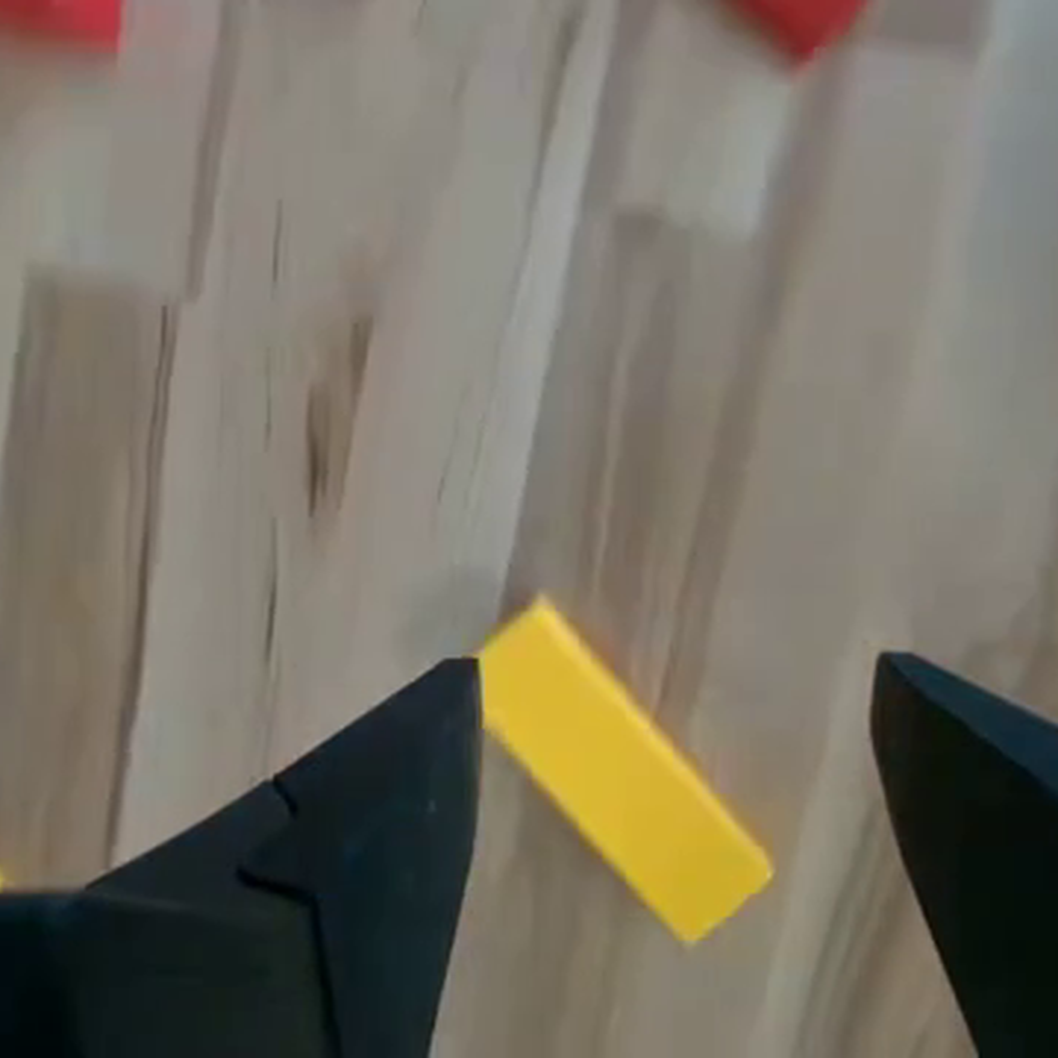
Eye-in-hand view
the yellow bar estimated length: 9.2 centimetres
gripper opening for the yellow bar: 3.2 centimetres
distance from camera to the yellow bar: 23.3 centimetres
